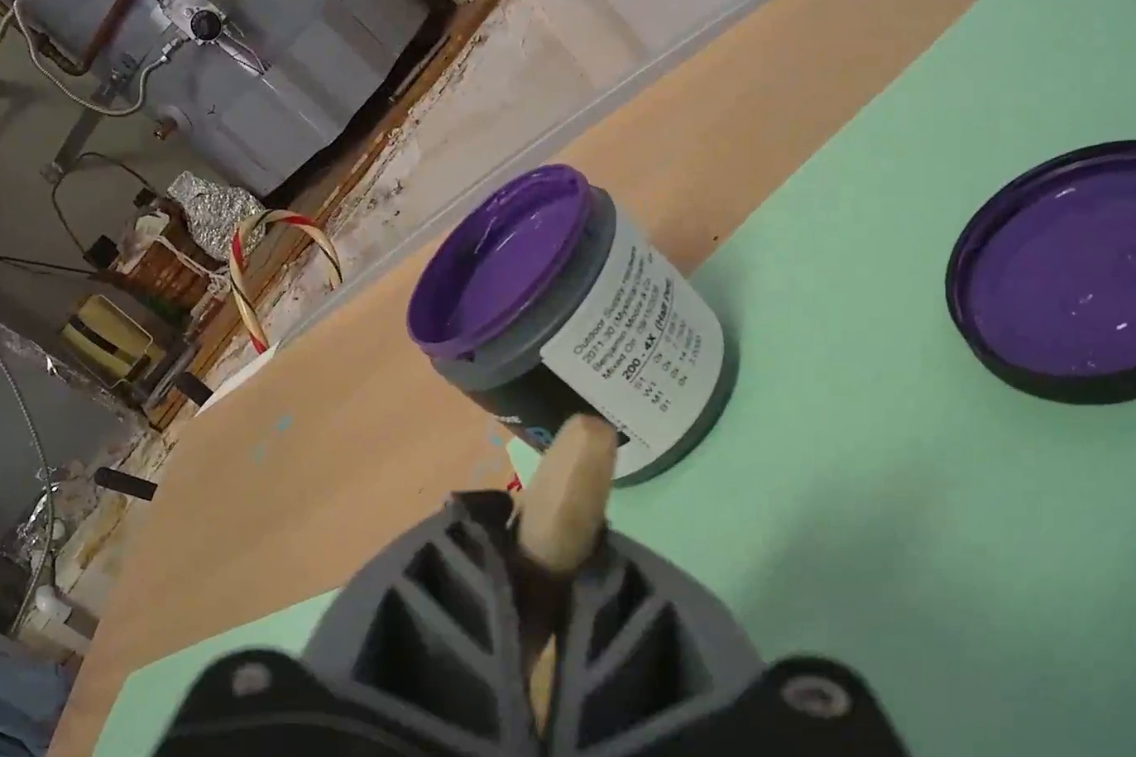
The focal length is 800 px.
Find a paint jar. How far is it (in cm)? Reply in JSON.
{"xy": [548, 308], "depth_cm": 20.8}
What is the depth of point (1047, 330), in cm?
17.7
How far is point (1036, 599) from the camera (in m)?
0.15
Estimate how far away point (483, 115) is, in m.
1.68
